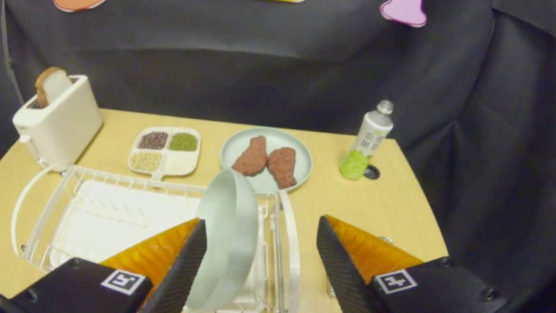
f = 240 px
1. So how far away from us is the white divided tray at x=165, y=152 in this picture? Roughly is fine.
approx. 0.49 m
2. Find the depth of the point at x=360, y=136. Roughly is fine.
approx. 0.45 m
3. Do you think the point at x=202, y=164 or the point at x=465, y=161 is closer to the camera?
the point at x=202, y=164
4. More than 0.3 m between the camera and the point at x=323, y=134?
yes
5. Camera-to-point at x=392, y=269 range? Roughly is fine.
approx. 0.09 m
